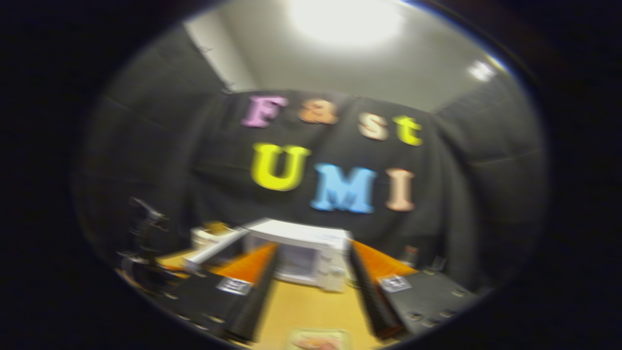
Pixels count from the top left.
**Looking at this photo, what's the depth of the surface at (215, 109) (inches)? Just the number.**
39.0

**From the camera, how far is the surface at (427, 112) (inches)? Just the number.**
36.3

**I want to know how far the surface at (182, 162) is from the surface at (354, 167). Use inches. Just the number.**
46.3

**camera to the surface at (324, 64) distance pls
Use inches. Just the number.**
64.4

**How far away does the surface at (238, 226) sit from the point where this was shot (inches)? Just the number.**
33.3

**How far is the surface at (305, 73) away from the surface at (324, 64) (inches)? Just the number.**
14.5

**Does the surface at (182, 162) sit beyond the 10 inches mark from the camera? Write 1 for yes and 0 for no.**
1

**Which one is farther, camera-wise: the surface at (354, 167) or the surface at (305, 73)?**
surface at (305, 73)

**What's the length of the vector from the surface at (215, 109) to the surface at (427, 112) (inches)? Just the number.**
70.3

